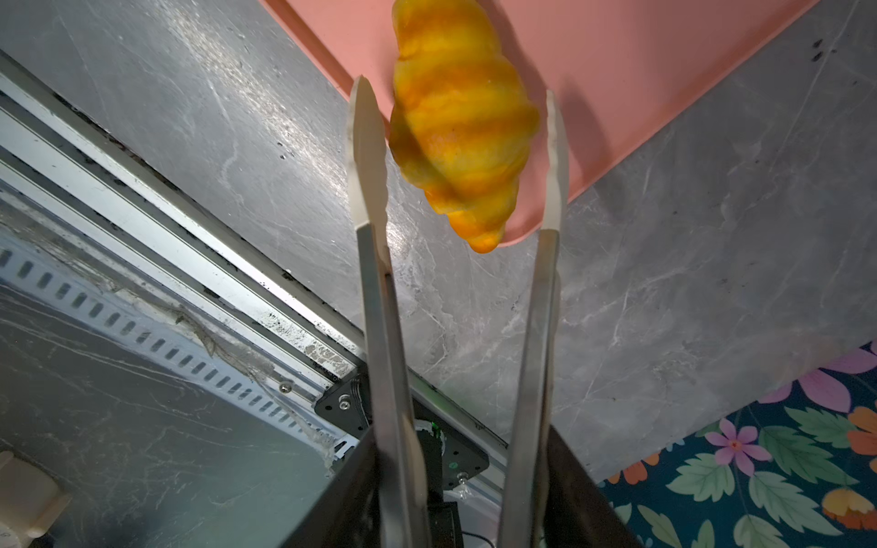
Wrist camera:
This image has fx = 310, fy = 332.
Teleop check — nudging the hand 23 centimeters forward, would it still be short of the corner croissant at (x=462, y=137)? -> No
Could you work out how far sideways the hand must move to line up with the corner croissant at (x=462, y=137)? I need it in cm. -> 0.4 to the right
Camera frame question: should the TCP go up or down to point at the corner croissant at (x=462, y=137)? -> up
